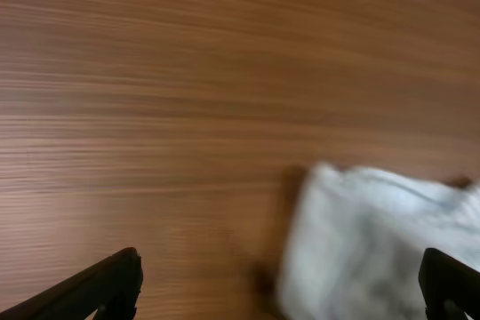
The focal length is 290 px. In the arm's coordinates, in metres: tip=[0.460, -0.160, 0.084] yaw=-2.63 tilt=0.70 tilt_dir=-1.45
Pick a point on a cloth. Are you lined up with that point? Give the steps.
Cloth: at (376, 214)
Going straight down, the gripper lands at: (236, 239)
Error right in the image ~ 0.099 m
Error up in the image ~ 0.017 m
Image right, in the arm's axes = (cos(yaw), sin(yaw)) = (cos(-2.63), sin(-2.63)) = (-0.872, -0.490)
Image up, in the arm's axes = (-sin(yaw), cos(yaw)) = (0.490, -0.872)
Move = error right * image right + error up * image up = 0.099 * (-0.872, -0.490) + 0.017 * (0.490, -0.872) = (-0.078, -0.063) m
Target = tip + move = (0.460, -0.160) + (-0.078, -0.063) = (0.382, -0.223) m
Length of the move = sqrt((-0.078)**2 + (-0.063)**2) = 0.100 m
Lined up (within 0.02 m)? 0.100 >= 0.02, so no
